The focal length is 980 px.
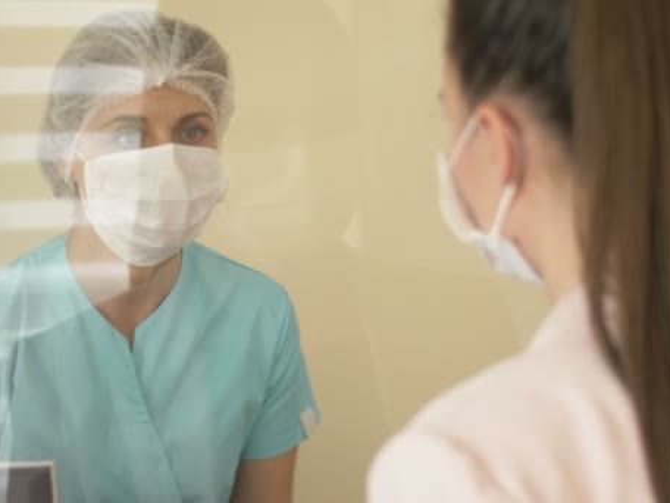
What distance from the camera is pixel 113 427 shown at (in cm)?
121

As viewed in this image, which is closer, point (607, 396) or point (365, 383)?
point (607, 396)

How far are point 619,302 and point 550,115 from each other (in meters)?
0.15

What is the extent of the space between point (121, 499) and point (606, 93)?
85 cm

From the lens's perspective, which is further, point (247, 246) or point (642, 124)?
point (247, 246)

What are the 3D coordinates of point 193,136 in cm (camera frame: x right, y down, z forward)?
(-17, -14, 121)

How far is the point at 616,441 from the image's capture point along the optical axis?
2.01ft

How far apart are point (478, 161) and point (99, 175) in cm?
57

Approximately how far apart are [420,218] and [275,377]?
274 millimetres

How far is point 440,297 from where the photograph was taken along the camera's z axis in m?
1.26

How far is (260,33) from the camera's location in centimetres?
122

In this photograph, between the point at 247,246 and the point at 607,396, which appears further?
the point at 247,246

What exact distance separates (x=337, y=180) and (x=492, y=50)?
1.77 ft

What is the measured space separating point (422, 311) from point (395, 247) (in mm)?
88

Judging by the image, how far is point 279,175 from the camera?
48.8 inches

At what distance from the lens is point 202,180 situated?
3.96 feet

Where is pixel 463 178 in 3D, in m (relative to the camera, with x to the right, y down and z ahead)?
(0.10, -0.06, 0.81)

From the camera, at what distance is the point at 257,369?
125cm

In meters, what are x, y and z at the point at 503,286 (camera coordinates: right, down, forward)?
(0.21, 0.04, 1.26)

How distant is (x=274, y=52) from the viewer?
1228mm

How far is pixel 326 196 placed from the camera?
4.08 ft
